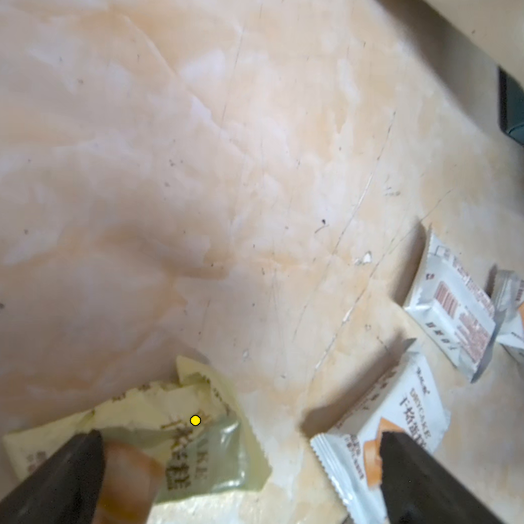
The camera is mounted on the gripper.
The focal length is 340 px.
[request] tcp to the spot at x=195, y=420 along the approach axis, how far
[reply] 1.2 centimeters
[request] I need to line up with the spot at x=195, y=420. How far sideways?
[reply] 1.4 centimeters to the left
